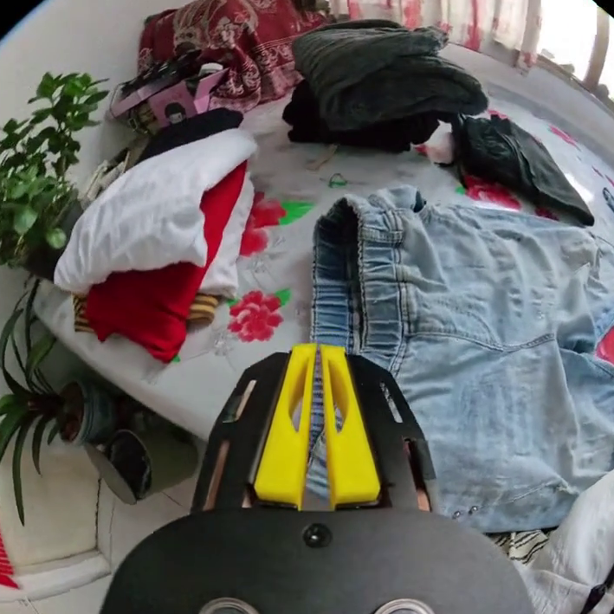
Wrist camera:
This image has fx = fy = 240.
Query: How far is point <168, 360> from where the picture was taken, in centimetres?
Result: 26.8 centimetres.
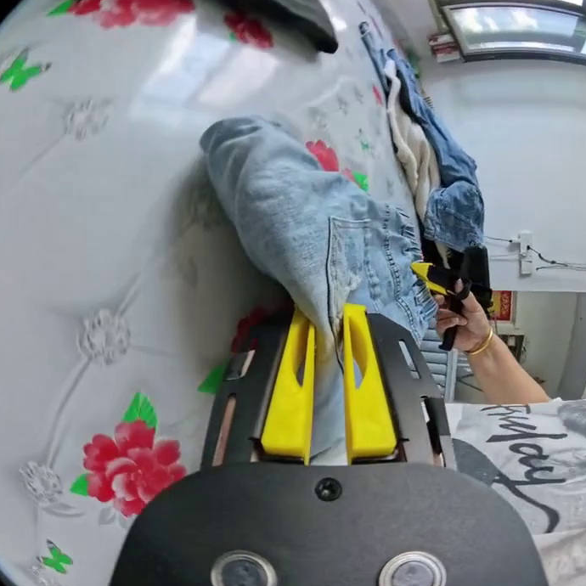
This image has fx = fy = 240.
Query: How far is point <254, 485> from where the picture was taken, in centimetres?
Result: 4.6 centimetres.
